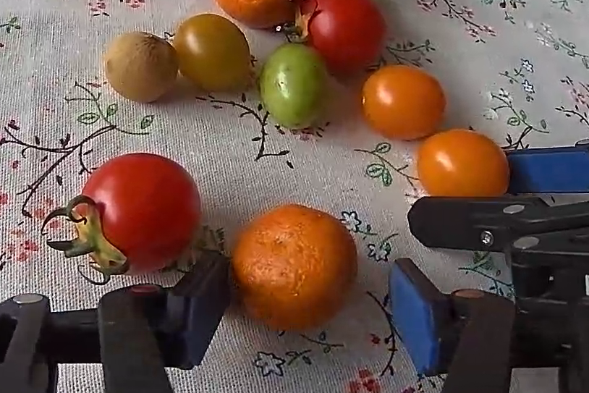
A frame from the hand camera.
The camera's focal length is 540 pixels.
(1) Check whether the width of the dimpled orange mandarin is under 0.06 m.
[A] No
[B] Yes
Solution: [B]
